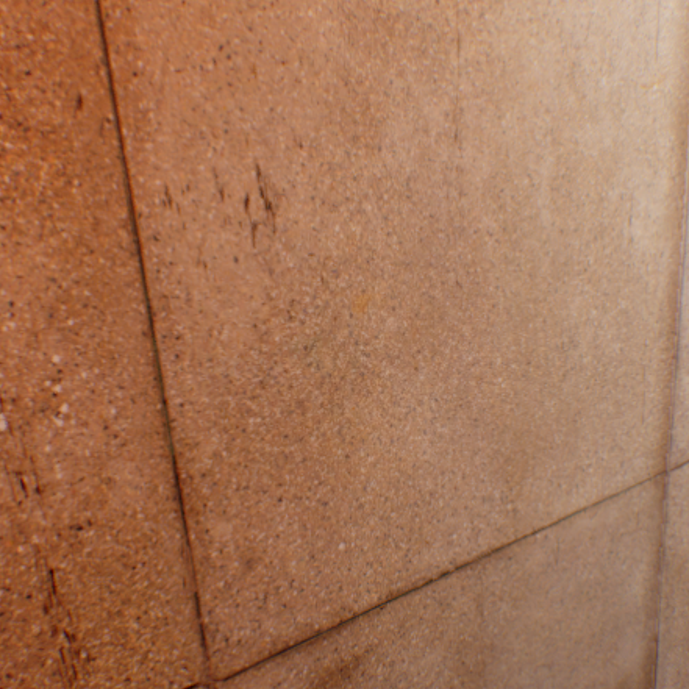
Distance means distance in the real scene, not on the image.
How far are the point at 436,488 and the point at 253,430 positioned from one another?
48 centimetres

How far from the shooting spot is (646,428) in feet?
5.00

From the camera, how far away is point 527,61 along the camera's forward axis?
3.72 ft

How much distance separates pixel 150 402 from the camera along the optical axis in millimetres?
848

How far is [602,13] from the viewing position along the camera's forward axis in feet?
4.01

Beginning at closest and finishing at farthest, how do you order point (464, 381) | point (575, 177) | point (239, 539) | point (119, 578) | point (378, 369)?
point (119, 578)
point (239, 539)
point (378, 369)
point (464, 381)
point (575, 177)

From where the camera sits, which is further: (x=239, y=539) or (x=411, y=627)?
(x=411, y=627)

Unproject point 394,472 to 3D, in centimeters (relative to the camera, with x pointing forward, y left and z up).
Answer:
(109, -11, -29)

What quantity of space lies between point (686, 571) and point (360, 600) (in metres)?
1.45

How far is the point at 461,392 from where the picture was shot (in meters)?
1.16

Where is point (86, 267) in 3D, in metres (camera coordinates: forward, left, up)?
(0.79, 0.39, 0.11)

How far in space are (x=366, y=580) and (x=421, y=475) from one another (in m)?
0.26

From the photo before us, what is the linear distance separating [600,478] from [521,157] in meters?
0.96

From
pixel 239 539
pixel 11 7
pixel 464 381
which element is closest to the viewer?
pixel 11 7

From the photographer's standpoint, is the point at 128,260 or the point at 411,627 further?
the point at 411,627

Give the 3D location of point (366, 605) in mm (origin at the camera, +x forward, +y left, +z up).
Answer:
(1098, -52, -595)

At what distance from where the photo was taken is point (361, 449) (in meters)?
1.05

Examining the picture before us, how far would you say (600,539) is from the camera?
4.87 feet

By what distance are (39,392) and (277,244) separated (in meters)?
0.45

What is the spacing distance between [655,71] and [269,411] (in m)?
1.35

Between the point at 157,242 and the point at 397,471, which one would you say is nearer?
the point at 157,242

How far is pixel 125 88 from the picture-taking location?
2.59 feet

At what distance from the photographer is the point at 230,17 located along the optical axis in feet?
2.77
